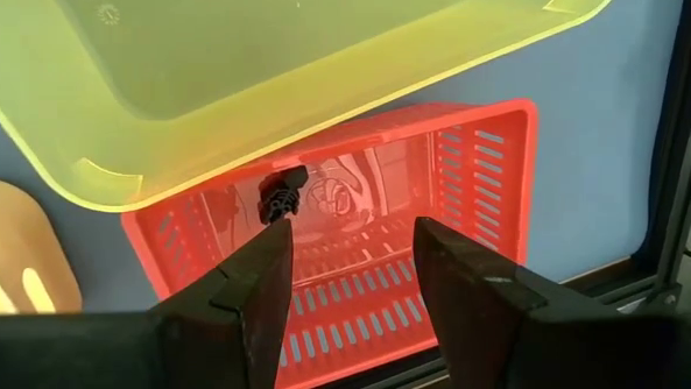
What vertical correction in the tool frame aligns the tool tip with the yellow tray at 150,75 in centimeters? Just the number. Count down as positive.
-4.1

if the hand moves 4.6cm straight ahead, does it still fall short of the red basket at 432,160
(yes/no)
Yes.

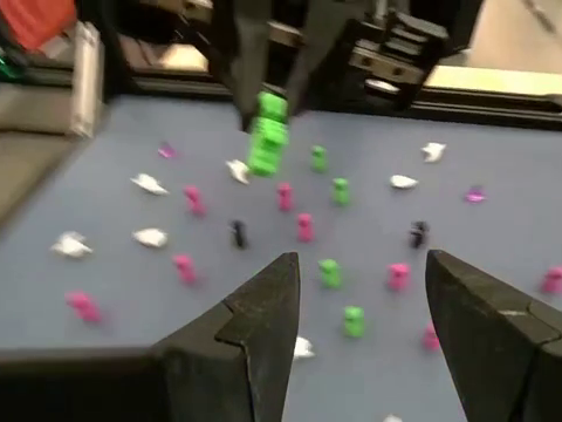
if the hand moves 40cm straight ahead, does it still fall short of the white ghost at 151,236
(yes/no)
No.

